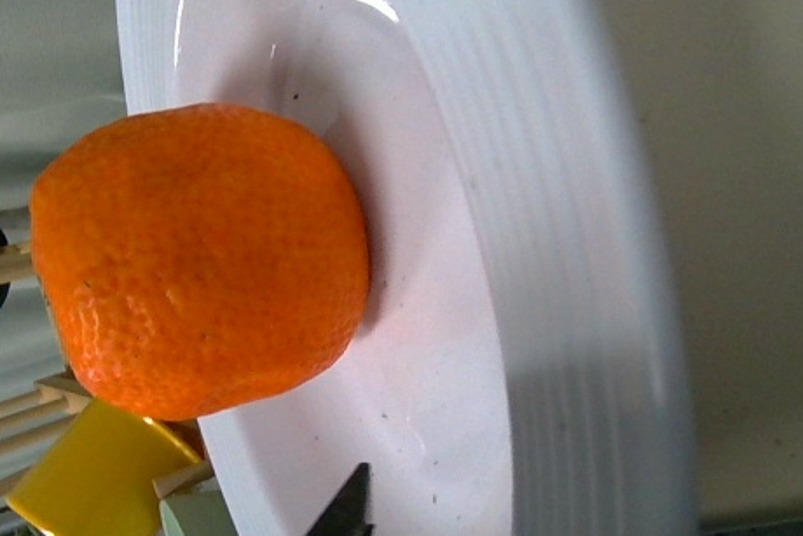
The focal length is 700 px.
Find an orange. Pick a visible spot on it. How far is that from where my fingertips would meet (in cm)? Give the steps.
Where the fingertips would meet: pixel (451, 480), depth: about 10.0 cm
Orange: pixel (199, 254), depth: about 13.2 cm
Forward = object depth - fingertip depth = 13.2 - 10.0 = 3.2 cm
Right of the fingertips: about -4.5 cm
Down from the fingertips: about -3.6 cm
Straight-line distance = sqrt(forward^2 + right^2 + down^2) = sqrt(3.2^2 + (-4.5)^2 + (-3.6)^2) = 6.6 cm
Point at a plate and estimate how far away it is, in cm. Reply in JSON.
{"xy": [479, 507], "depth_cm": 15.1}
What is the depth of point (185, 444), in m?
0.370
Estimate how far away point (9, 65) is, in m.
0.313
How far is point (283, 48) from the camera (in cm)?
16.4
